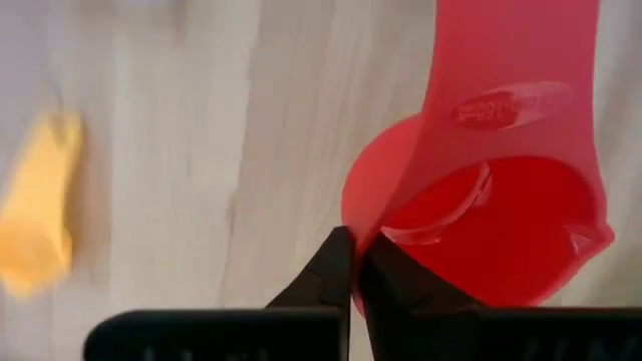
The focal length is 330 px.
Give me the direct distance from point (500,293) to point (361,87). Answer in cm. Just the number.
Answer: 15.1
Find the distance between point (324,275) and point (237,151). Answer in cm. Just the number.
Answer: 18.1
What distance is point (178,175) from the camera at? Answer in cm. Just the number.
Answer: 23.8
